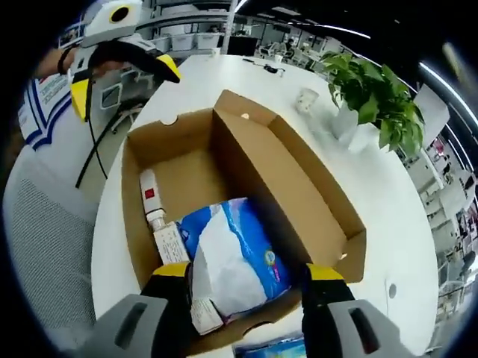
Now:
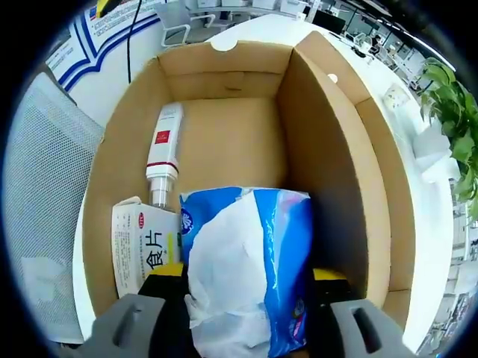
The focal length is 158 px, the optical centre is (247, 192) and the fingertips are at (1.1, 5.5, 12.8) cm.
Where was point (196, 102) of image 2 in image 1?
[159, 165]
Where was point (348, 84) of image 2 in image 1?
[258, 115]
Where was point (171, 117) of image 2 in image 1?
[149, 179]
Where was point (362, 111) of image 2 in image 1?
[275, 127]
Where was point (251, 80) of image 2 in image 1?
[191, 139]
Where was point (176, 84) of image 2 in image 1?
[143, 156]
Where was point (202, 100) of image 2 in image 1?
[163, 161]
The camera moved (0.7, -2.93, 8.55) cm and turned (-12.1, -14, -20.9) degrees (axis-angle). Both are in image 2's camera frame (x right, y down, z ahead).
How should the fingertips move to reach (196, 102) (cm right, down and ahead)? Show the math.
Same point in image 1: (159, 165)
Lens distortion: too large to triangulate
Depth ≈ 17.7 cm
Right of the camera ≈ -6.8 cm
Down from the camera ≈ -12.0 cm
Offset = (right, down, depth) - fingertips = (-6.8, -12.0, 17.7) - (1.1, 5.5, 12.8) = (-7.9, -17.5, 4.9) cm
Would closing now pinch that exact spot? no
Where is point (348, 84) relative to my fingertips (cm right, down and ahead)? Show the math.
Same point in image 1: (258, 115)
Lens distortion: too large to triangulate
Depth ≈ 15.1 cm
Right of the camera ≈ 14.4 cm
Down from the camera ≈ -15.5 cm
Offset = (right, down, depth) - fingertips = (14.4, -15.5, 15.1) - (1.1, 5.5, 12.8) = (13.3, -21.0, 2.3) cm
Would closing now pinch that exact spot? no
